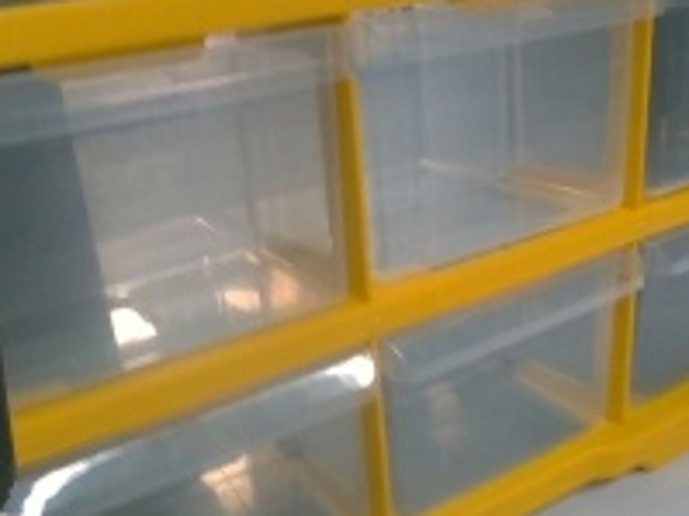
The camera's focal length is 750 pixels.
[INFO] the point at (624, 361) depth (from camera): 0.315 m.
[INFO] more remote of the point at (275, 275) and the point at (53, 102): The point at (275, 275).
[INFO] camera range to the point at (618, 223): 0.285 m.
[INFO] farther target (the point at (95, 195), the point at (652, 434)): The point at (652, 434).
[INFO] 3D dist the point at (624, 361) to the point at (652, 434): 0.035 m.
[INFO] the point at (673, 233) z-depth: 0.302 m.
